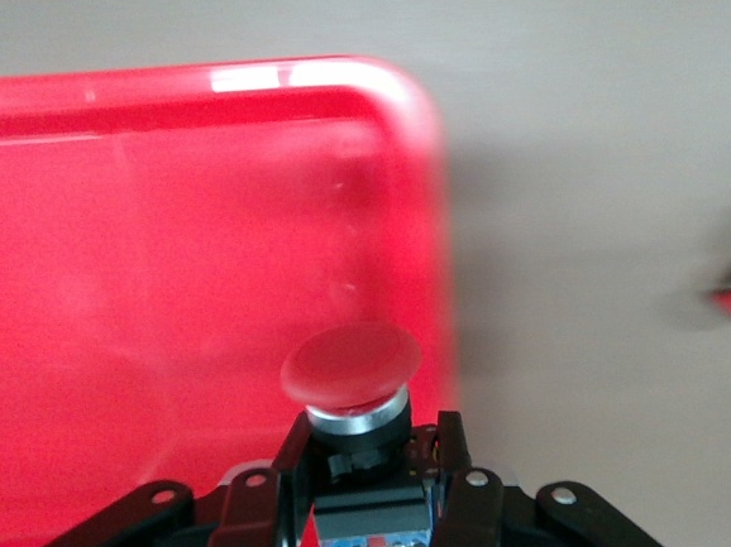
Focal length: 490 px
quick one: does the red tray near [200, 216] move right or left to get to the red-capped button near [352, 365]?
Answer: right
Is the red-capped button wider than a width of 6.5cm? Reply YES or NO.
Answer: NO
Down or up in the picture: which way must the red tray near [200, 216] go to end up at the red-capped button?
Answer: down
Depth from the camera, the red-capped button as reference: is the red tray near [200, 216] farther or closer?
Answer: farther
